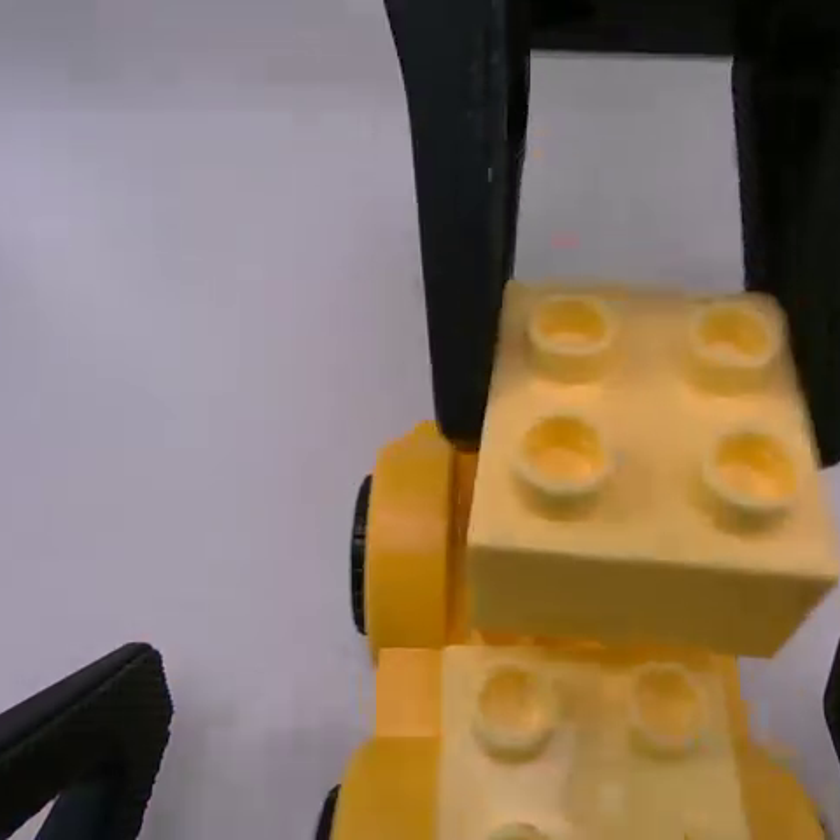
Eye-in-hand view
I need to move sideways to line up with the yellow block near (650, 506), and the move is 0.6 inches right.
